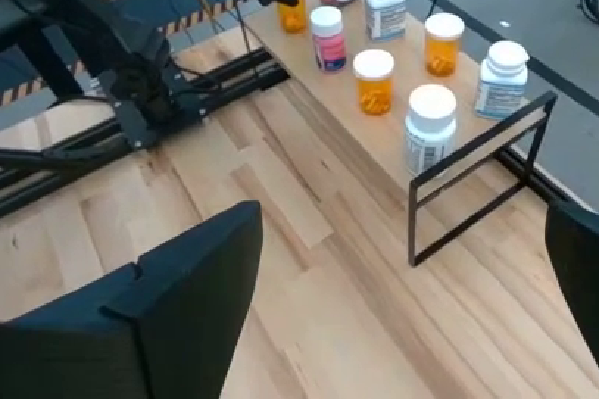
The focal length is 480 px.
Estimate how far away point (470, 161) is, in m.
0.515
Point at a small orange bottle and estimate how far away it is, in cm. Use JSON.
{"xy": [295, 16], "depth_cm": 65.7}
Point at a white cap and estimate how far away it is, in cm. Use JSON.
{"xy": [373, 62], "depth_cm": 52.9}
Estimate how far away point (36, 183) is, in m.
0.699
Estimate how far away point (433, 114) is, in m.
0.439
